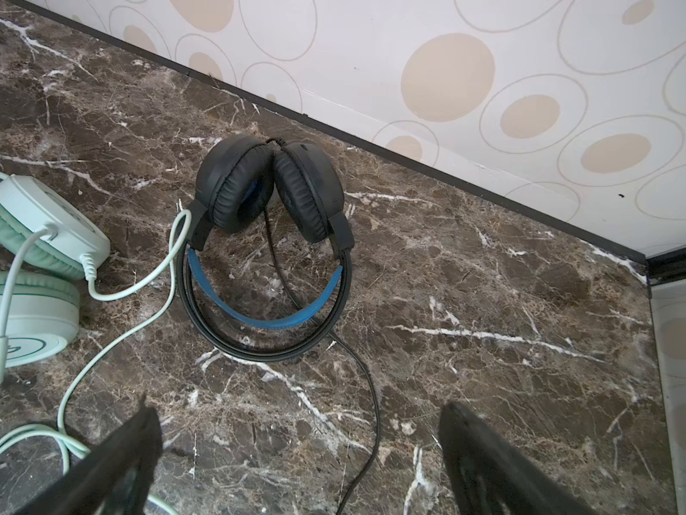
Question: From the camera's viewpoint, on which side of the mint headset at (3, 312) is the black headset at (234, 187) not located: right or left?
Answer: left

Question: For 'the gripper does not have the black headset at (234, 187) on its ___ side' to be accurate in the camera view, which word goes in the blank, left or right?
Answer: right

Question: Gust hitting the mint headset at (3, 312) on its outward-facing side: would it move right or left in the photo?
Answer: right

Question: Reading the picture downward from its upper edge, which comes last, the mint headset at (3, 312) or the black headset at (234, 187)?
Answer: the mint headset

